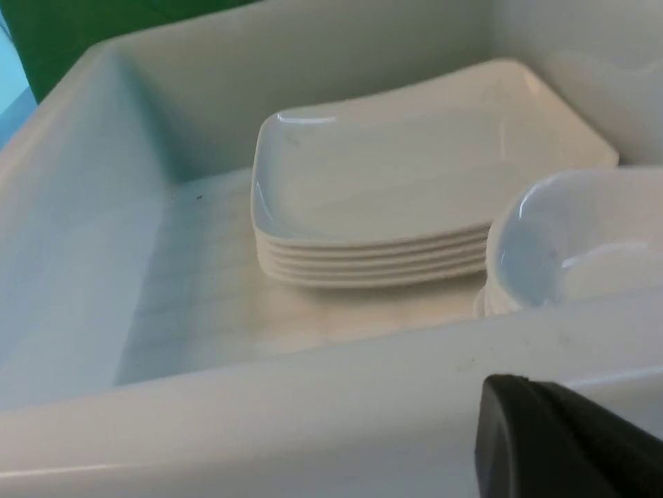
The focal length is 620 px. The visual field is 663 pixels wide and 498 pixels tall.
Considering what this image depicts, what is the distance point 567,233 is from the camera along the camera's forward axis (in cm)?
29.5

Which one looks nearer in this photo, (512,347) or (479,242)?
(512,347)

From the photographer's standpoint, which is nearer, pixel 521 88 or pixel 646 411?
pixel 646 411

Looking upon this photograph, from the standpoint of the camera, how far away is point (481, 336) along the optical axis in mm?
155

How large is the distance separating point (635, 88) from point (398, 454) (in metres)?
0.323

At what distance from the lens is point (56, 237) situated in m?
0.367

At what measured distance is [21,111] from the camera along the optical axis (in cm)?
97.1

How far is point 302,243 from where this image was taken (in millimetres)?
374

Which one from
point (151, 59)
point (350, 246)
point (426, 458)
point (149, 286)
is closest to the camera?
point (426, 458)

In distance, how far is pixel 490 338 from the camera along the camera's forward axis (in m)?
0.154

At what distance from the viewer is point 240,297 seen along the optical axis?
43.1cm

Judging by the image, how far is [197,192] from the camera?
0.590 metres

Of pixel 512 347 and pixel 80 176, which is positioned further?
pixel 80 176

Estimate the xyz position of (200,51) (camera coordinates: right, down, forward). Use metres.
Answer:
(-0.119, -0.179, 0.563)

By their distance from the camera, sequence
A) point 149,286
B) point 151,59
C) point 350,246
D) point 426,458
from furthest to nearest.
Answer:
point 151,59
point 149,286
point 350,246
point 426,458

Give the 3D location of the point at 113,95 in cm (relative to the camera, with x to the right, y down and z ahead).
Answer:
(-18.2, -12.8, 51.4)

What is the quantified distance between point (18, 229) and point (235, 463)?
24.9 centimetres

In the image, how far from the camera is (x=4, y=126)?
0.904 m

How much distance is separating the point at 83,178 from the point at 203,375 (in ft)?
1.011

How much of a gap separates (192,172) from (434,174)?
0.276 metres

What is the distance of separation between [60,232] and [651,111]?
13.93 inches

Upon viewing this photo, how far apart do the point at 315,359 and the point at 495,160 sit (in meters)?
0.319

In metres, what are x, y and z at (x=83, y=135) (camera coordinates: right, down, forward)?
(-0.177, -0.081, 0.439)
